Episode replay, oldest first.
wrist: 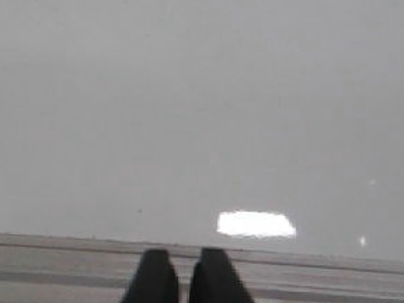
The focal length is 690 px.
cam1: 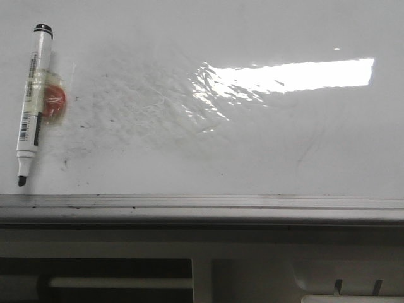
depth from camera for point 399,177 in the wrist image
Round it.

approximately 19 cm

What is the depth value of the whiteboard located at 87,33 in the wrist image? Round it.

approximately 19 cm

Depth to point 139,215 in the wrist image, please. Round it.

approximately 19 cm

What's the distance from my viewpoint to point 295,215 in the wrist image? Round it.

approximately 19 cm

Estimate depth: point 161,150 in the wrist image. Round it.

approximately 19 cm

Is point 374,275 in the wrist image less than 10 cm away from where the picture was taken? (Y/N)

N

